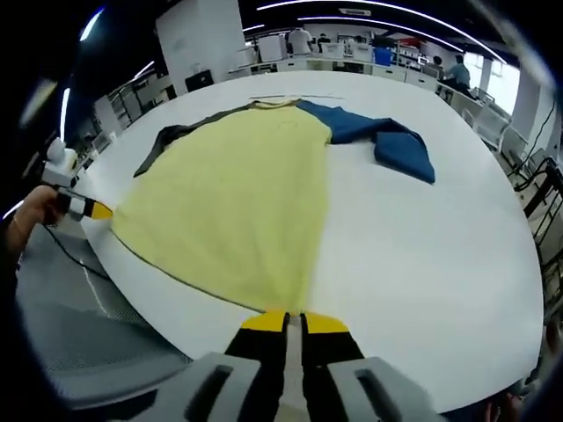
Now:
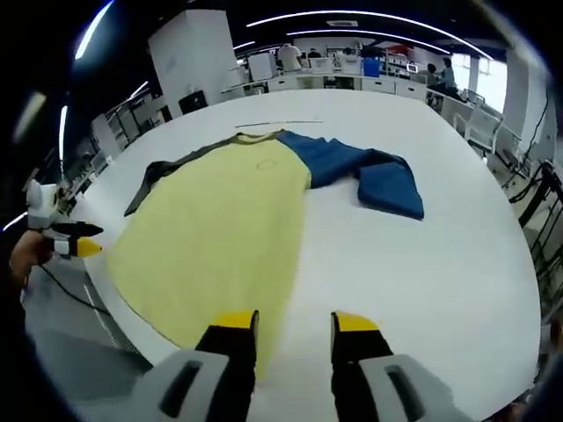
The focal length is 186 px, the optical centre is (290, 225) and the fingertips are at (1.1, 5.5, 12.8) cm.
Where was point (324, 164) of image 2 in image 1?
[343, 127]
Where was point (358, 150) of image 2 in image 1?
[374, 120]
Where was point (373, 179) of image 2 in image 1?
[389, 143]
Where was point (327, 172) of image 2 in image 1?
[347, 133]
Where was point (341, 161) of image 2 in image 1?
[360, 125]
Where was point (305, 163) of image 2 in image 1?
[326, 125]
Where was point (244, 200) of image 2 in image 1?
[267, 154]
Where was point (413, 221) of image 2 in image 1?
[425, 184]
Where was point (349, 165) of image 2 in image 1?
[368, 129]
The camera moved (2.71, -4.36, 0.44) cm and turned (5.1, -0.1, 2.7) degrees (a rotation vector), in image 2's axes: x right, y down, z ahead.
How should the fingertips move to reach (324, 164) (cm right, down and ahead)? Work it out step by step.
Same point in image 1: (343, 127)
Lens distortion: too large to triangulate
Estimated depth ≈ 27.0 cm
Right of the camera ≈ 5.1 cm
Down from the camera ≈ -9.4 cm
Offset = (right, down, depth) − fingertips = (5.1, -9.4, 27.0) − (1.1, 5.5, 12.8) = (4.0, -14.9, 14.2) cm
Would closing now pinch that exact spot? no
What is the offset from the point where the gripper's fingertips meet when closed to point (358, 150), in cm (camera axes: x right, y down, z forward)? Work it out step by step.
Same point in image 1: (374, 120)
Lens distortion: too large to triangulate
Estimated depth ≈ 25.9 cm
Right of the camera ≈ 10.6 cm
Down from the camera ≈ -11.8 cm
Offset = (right, down, depth) − fingertips = (10.6, -11.8, 25.9) − (1.1, 5.5, 12.8) = (9.5, -17.3, 13.1) cm
Would closing now pinch that exact spot? no
